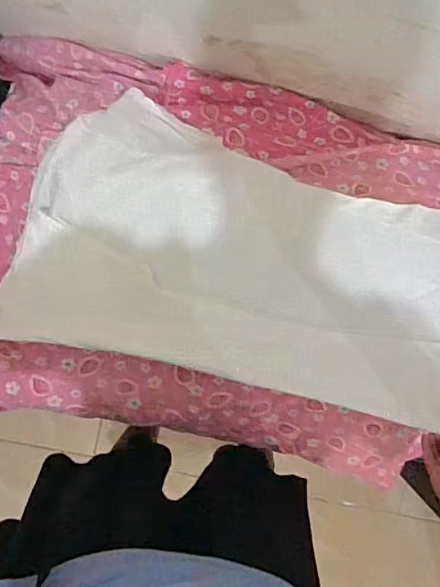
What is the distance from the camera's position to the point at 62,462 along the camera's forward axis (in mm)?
781

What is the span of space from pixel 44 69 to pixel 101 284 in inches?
13.67

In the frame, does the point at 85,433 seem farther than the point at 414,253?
Yes

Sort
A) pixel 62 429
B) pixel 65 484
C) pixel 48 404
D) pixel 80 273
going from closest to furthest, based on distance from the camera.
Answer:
pixel 80 273
pixel 48 404
pixel 65 484
pixel 62 429

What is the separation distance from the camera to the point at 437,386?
2.147ft

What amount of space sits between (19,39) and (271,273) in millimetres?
510

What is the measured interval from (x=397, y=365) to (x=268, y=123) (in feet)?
1.197

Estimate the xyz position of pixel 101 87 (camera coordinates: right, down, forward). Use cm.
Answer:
(-16.3, -28.4, 70.4)

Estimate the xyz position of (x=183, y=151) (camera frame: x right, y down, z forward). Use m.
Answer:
(-0.045, -0.178, 0.632)

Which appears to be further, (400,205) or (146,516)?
(146,516)

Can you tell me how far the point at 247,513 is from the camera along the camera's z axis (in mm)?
839

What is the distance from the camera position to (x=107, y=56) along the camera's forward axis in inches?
28.16

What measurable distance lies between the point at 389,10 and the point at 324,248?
0.271 metres

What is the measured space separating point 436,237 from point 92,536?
649mm

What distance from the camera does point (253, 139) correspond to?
0.667 m

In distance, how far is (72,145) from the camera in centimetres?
62.0

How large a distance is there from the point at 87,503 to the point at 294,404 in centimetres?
35.6

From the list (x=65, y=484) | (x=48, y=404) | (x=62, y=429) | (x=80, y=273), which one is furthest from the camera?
(x=62, y=429)

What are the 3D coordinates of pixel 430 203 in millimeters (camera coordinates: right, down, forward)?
(287, -123, 674)

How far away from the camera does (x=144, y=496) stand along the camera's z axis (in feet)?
2.687

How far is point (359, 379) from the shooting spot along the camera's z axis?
0.623m

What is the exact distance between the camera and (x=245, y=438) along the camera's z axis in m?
0.720

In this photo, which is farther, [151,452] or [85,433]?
[85,433]
